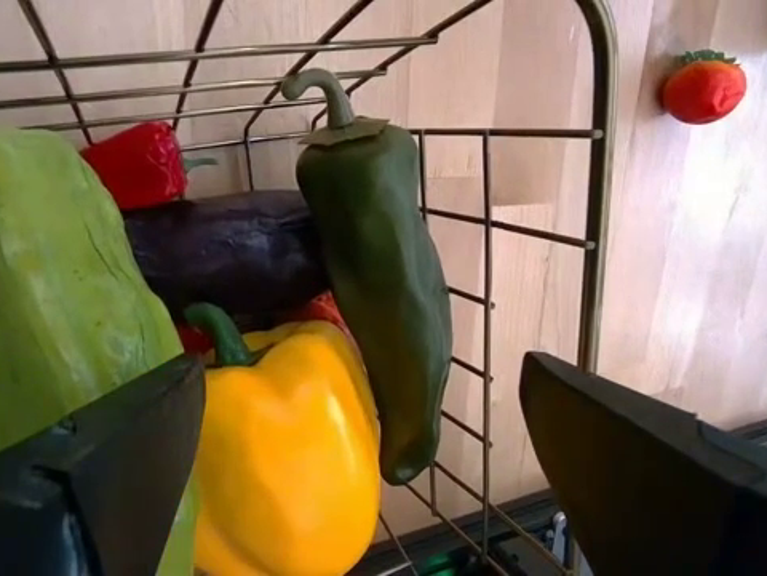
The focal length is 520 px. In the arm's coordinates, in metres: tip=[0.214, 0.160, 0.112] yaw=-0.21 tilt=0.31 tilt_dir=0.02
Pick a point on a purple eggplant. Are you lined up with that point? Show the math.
Purple eggplant: pixel (226, 248)
Spot straight below the gripper: (283, 276)
Error right in the picture ≈ -0.020 m
Error up in the picture ≈ 0.011 m
Picture right, in the arm's axes = (cos(yaw), sin(yaw)) = (cos(-0.21), sin(-0.21)) = (0.978, -0.208)
Picture up, in the arm's axes = (-sin(yaw), cos(yaw)) = (0.208, 0.978)
Move = error right * picture right + error up * picture up = -0.020 * (0.978, -0.208) + 0.011 * (0.208, 0.978) = (-0.017, 0.015) m
New position = tip + move = (0.214, 0.160) + (-0.017, 0.015) = (0.197, 0.175) m
Length of the move = sqrt((-0.017)^2 + 0.015^2) = 0.023 m
Lined up (within 0.02 m)? 0.023 >= 0.02, so no
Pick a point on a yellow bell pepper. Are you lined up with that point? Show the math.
Yellow bell pepper: pixel (286, 453)
Spot straight below the gripper: (283, 276)
Error right in the picture ≈ -0.013 m
Error up in the picture ≈ -0.034 m
Picture right, in the arm's axes = (cos(yaw), sin(yaw)) = (cos(-0.21), sin(-0.21)) = (0.978, -0.208)
Picture up, in the arm's axes = (-sin(yaw), cos(yaw)) = (0.208, 0.978)
Move = error right * picture right + error up * picture up = -0.013 * (0.978, -0.208) + (-0.034) * (0.208, 0.978) = (-0.020, -0.031) m
New position = tip + move = (0.214, 0.160) + (-0.020, -0.031) = (0.194, 0.129) m
Length of the move = sqrt((-0.020)^2 + (-0.031)^2) = 0.037 m
Lined up (within 0.02 m)? 0.037 >= 0.02, so no
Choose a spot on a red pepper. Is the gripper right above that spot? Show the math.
Red pepper: pixel (138, 162)
Spot straight below the gripper: (283, 276)
Error right in the picture ≈ -0.046 m
Error up in the picture ≈ 0.039 m
Picture right, in the arm's axes = (cos(yaw), sin(yaw)) = (cos(-0.21), sin(-0.21)) = (0.978, -0.208)
Picture up, in the arm's axes = (-sin(yaw), cos(yaw)) = (0.208, 0.978)
Move = error right * picture right + error up * picture up = -0.046 * (0.978, -0.208) + 0.039 * (0.208, 0.978) = (-0.037, 0.048) m
New position = tip + move = (0.214, 0.160) + (-0.037, 0.048) = (0.177, 0.208) m
Length of the move = sqrt((-0.037)^2 + 0.048^2) = 0.061 m
Lined up (within 0.02 m)? 0.061 >= 0.02, so no
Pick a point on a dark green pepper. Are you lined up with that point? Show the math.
Dark green pepper: pixel (358, 165)
Spot straight below the gripper: (283, 276)
Error right in the picture ≈ 0.013 m
Error up in the picture ≈ 0.041 m
Picture right, in the arm's axes = (cos(yaw), sin(yaw)) = (cos(-0.21), sin(-0.21)) = (0.978, -0.208)
Picture up, in the arm's axes = (-sin(yaw), cos(yaw)) = (0.208, 0.978)
Move = error right * picture right + error up * picture up = 0.013 * (0.978, -0.208) + 0.041 * (0.208, 0.978) = (0.021, 0.037) m
New position = tip + move = (0.214, 0.160) + (0.021, 0.037) = (0.235, 0.197) m
Length of the move = sqrt(0.021^2 + 0.037^2) = 0.043 m
Lined up (within 0.02 m)? 0.043 >= 0.02, so no
